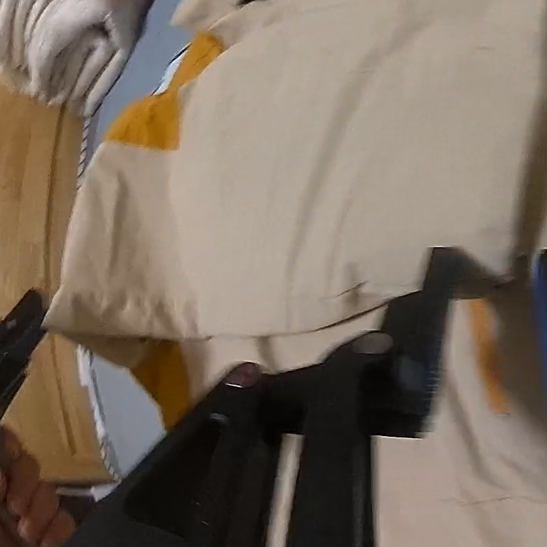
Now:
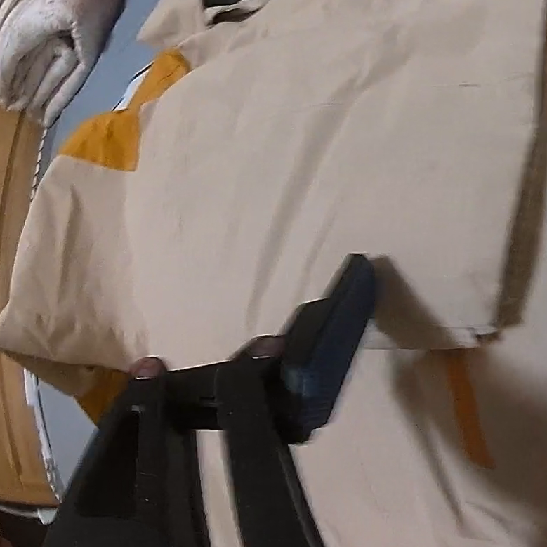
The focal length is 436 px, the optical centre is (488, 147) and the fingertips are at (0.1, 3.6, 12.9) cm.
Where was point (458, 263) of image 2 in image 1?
[475, 220]
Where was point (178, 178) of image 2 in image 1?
[218, 153]
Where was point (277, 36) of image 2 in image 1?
[304, 11]
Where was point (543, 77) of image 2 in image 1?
out of view
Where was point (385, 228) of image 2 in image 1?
[407, 189]
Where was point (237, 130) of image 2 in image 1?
[271, 104]
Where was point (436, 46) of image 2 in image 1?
[452, 12]
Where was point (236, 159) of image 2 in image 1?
[272, 132]
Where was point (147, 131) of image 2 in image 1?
[186, 111]
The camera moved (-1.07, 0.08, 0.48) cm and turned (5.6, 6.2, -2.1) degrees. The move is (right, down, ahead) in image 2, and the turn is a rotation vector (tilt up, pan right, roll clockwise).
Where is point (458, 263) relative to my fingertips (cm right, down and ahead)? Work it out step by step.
In image 1: (475, 220)
Lens distortion: small
With the camera's turn undone = (475, 220) rotated by (-5.6, -6.2, 2.1) degrees = (423, 264)
Disparity in x = 423 - 458 = -35 px
Pixels from centre = 423 - 488 = -65 px
Depth = (focal length * move right - pixels from centre * move ahead) / disparity = (436 * (-1.07) - (-65) * 0.48) / (-35) = (-466.52 - (-31.2)) / (-35) = -435.32 / (-35) = 12.4 cm
Right of the camera = (x - centre x) * depth / focal length = (458 - 488) * 12.4 / 436 = -0.9 cm
Down from the camera = (y - centre y) * depth / focal length = (263 - 147) * 12.4 / 436 = 3.3 cm
Offset = (right, down, depth) - fingertips = (-0.9, 3.3, 12.4) - (0.1, 3.6, 12.9) = (-1.0, -0.3, -0.5) cm
Would closing now pinch that exact spot? yes
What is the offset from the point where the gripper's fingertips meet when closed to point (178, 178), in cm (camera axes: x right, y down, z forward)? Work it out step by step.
In image 1: (218, 153)
Lens distortion: too large to triangulate
Estimated depth ~ 21.1 cm
Right of the camera ~ -18.6 cm
Down from the camera ~ 1.9 cm
Offset = (right, down, depth) - fingertips = (-18.6, 1.9, 21.1) - (0.1, 3.6, 12.9) = (-18.7, -1.7, 8.2) cm
Would closing now pinch that exact spot? no
